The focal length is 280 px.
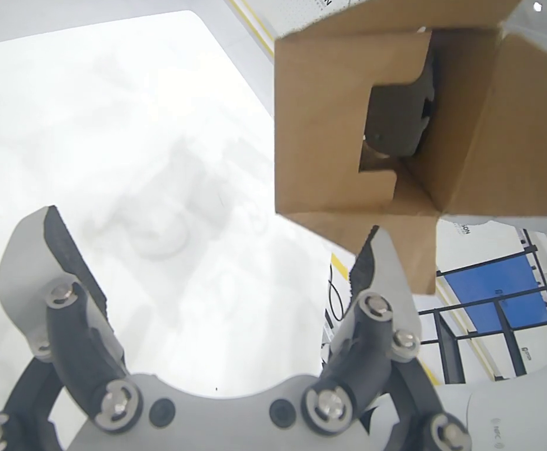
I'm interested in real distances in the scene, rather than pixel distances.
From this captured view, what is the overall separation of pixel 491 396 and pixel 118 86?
682 mm

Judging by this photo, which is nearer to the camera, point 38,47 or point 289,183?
point 289,183

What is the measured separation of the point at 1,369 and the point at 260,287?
315 mm

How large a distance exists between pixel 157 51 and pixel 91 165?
265 millimetres

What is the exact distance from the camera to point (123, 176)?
293 millimetres

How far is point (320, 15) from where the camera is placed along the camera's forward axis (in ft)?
8.292

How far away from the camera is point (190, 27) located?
1.698ft

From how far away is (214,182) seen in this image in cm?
42.1

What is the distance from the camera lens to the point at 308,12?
252.9 cm

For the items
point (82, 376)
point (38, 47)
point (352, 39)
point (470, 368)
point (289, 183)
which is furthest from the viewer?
point (470, 368)

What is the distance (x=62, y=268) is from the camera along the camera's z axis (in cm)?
7.4

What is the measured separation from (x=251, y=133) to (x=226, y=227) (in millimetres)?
248

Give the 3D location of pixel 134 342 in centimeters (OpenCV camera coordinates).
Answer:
(-12.7, 11.0, 24.6)

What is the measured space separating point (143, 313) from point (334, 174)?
22.8cm

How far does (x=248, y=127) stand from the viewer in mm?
563

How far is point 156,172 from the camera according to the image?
1.095 ft

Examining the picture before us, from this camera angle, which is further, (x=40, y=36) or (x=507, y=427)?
(x=507, y=427)

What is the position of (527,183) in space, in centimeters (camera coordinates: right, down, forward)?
(9.8, -1.6, 11.8)

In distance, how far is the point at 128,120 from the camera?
0.322 meters

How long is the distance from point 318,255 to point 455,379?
1.725 metres

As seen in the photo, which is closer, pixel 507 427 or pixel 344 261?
pixel 507 427

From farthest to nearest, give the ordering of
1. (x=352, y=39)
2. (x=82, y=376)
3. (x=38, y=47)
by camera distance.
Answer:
(x=38, y=47), (x=352, y=39), (x=82, y=376)

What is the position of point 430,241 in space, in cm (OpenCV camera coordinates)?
(7.7, 0.8, 15.1)
